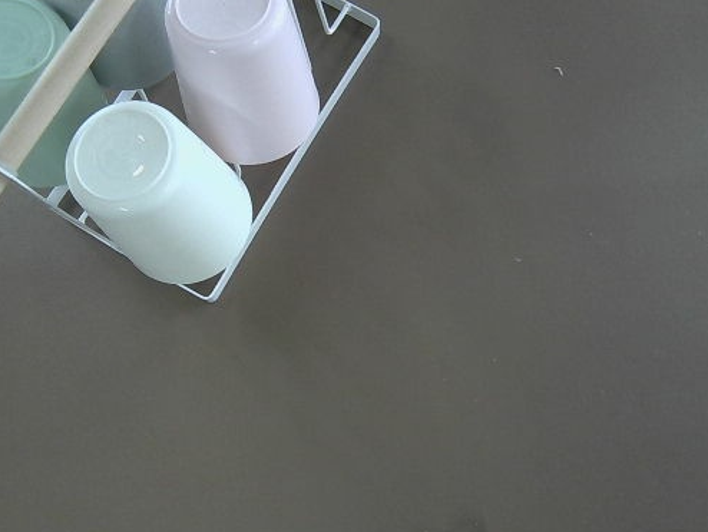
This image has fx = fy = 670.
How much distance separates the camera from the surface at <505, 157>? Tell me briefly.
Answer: Estimated at 0.456 meters.
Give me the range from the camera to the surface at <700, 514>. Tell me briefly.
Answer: About 0.411 meters.
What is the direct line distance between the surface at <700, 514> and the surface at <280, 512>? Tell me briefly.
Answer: The distance is about 0.258 meters.
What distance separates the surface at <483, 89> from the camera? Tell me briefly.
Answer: Its depth is about 0.465 meters.
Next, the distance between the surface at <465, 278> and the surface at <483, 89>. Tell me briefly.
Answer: They're about 0.134 meters apart.
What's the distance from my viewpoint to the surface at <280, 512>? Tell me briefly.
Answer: Roughly 0.413 meters.
